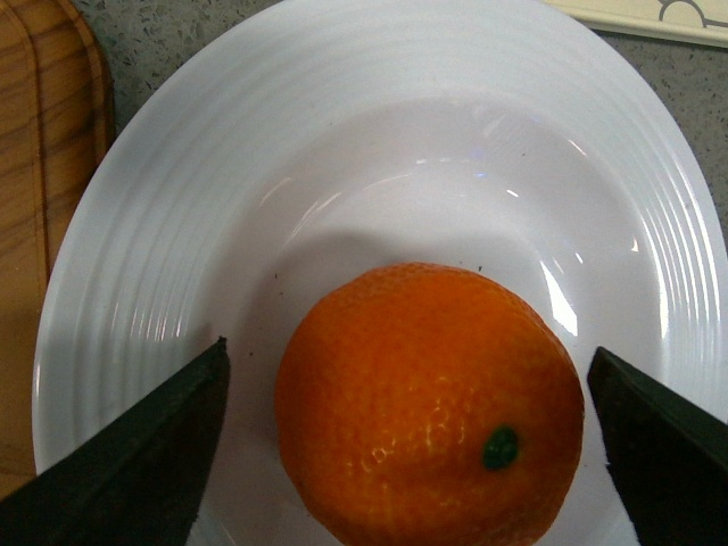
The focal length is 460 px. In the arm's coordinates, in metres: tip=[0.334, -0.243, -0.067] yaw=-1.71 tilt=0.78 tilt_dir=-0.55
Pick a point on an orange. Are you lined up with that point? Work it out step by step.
Orange: at (427, 404)
Spot straight below the gripper: (409, 362)
Gap right in the picture ~ -0.005 m (measured in the arm's xy plane; from this camera angle, the point appears right of the landing spot)
Gap up in the picture ~ -0.007 m
Picture right, in the arm's axes = (cos(yaw), sin(yaw)) = (cos(-1.71), sin(-1.71)) = (-0.139, -0.990)
Picture up, in the arm's axes = (-sin(yaw), cos(yaw)) = (0.990, -0.139)
Move = gap right * picture right + gap up * picture up = -0.005 * (-0.139, -0.990) + (-0.007) * (0.990, -0.139) = (-0.006, 0.006) m
Goal = tip + move = (0.334, -0.243) + (-0.006, 0.006) = (0.328, -0.237) m
Distance to move = sqrt((-0.006)**2 + 0.006**2) = 0.008 m
Lined up (within 0.02 m)? 0.008 < 0.02, so yes
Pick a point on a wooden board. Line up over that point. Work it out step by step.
Wooden board: at (35, 226)
Spot straight below the gripper: (409, 362)
Gap right in the picture ~ -0.083 m
Gap up in the picture ~ 0.030 m
Picture right, in the arm's axes = (cos(yaw), sin(yaw)) = (cos(-1.71), sin(-1.71)) = (-0.139, -0.990)
Picture up, in the arm's axes = (-sin(yaw), cos(yaw)) = (0.990, -0.139)
Move = gap right * picture right + gap up * picture up = -0.083 * (-0.139, -0.990) + 0.030 * (0.990, -0.139) = (0.041, 0.078) m
Goal = tip + move = (0.334, -0.243) + (0.041, 0.078) = (0.375, -0.165) m
Distance to move = sqrt(0.041**2 + 0.078**2) = 0.088 m
Lined up to begin with (within 0.02 m)? 0.088 >= 0.02, so no
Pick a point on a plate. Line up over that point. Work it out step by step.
Plate: at (147, 226)
Spot straight below the gripper: (409, 362)
Gap right in the picture ~ -0.056 m
Gap up in the picture ~ 0.028 m
Picture right, in the arm's axes = (cos(yaw), sin(yaw)) = (cos(-1.71), sin(-1.71)) = (-0.139, -0.990)
Picture up, in the arm's axes = (-sin(yaw), cos(yaw)) = (0.990, -0.139)
Move = gap right * picture right + gap up * picture up = -0.056 * (-0.139, -0.990) + 0.028 * (0.990, -0.139) = (0.036, 0.052) m
Goal = tip + move = (0.334, -0.243) + (0.036, 0.052) = (0.370, -0.191) m
Distance to move = sqrt(0.036**2 + 0.052**2) = 0.063 m
Lined up to begin with (within 0.02 m)? 0.063 >= 0.02, so no
